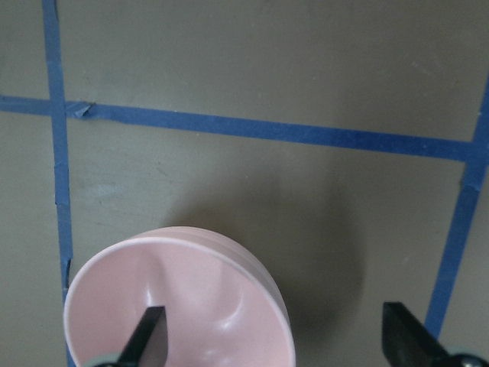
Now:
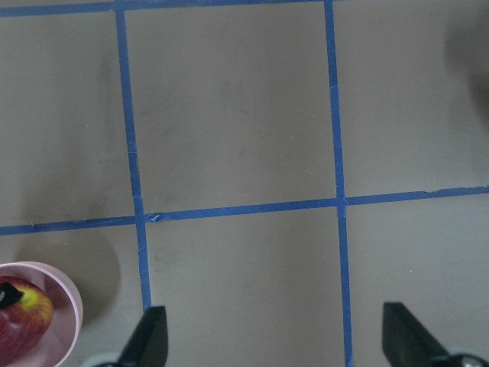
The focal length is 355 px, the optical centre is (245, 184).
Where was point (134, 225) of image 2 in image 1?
[48, 119]
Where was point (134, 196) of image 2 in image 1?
[49, 63]
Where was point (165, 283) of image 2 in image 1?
[95, 230]
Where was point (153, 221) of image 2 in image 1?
[80, 117]
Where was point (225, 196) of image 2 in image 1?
[215, 91]
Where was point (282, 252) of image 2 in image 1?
[312, 229]
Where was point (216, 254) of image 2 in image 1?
[185, 203]
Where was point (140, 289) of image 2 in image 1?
[57, 229]
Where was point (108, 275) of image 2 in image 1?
[9, 195]
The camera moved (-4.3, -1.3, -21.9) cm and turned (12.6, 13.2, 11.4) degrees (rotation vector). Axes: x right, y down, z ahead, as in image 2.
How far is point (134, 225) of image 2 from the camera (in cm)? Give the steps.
Match in image 1: (48, 119)
Lens distortion: small
With the camera's turn undone = (48, 119) rotated by (-12.6, -13.2, -11.4) degrees = (-79, 249)
Parallax in x = -79 - 134 = -213 px
Pixels from centre = -79 - 245 = -324 px
Depth = (focal length * move right - pixels from centre * move ahead) / parallax = (355 * (-4.3) - (-324) * (-21.9)) / (-213) = (-1526.5 - 7095.6) / (-213) = -8622.1 / (-213) = 40.5 cm
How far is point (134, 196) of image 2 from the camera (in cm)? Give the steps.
Match in image 1: (49, 63)
Lens distortion: small
With the camera's turn undone = (49, 63) rotated by (-12.6, -13.2, -11.4) degrees = (-80, 186)
Parallax in x = -80 - 134 = -214 px
Pixels from centre = -80 - 245 = -325 px
Depth = (focal length * move right - pixels from centre * move ahead) / parallax = (355 * (-4.3) - (-325) * (-21.9)) / (-214) = (-1526.5 - 7117.5) / (-214) = -8644 / (-214) = 40.4 cm
